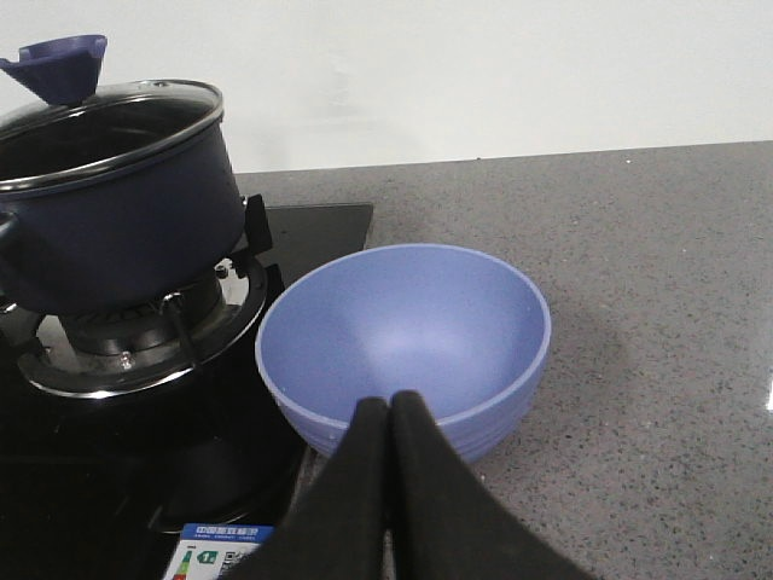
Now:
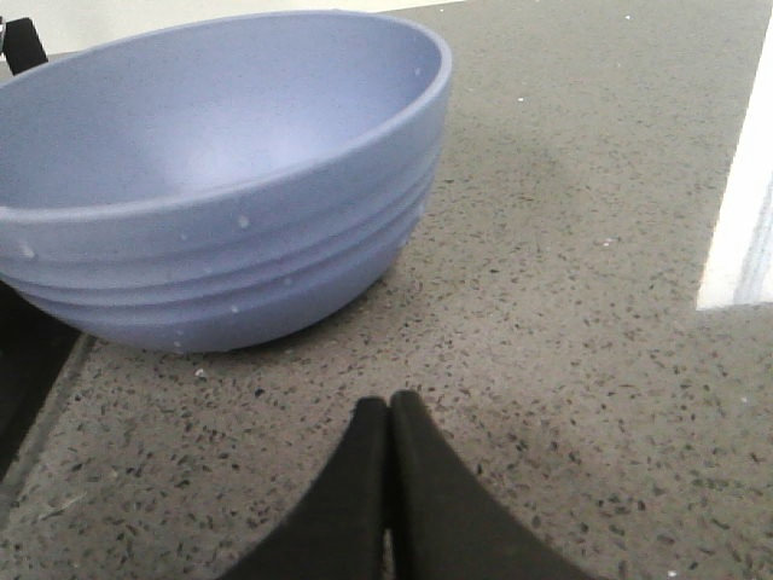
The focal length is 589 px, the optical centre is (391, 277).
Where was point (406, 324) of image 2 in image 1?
[508, 469]
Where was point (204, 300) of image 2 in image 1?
hidden
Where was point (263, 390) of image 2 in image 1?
hidden
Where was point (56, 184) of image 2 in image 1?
[304, 352]
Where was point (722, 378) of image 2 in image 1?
[703, 541]
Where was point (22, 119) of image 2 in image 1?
[291, 314]
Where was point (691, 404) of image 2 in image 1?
[680, 555]
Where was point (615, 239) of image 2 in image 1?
[654, 423]
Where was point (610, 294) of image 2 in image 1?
[643, 467]
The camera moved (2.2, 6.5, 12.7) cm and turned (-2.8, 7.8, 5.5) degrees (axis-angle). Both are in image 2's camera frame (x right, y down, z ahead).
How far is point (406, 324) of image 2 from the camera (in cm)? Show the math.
Match in image 1: (508, 469)
Lens distortion: small
With the camera's turn undone = (508, 469) rotated by (2.8, -7.8, -5.5) degrees = (441, 426)
Parallax in y = 426 - 324 = 102 px
Pixels from centre = 426 - 277 = 149 px
Depth = (focal length * move down - pixels from centre * move ahead) / parallax = (589 * 6.5 - 149 * 12.7) / 102 = (3828.5 - 1892.3) / 102 = 1936.2 / 102 = 19.0 cm
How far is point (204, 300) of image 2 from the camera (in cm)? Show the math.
Match in image 1: hidden, so can't triangulate
Estimated depth ~ 13.9 cm
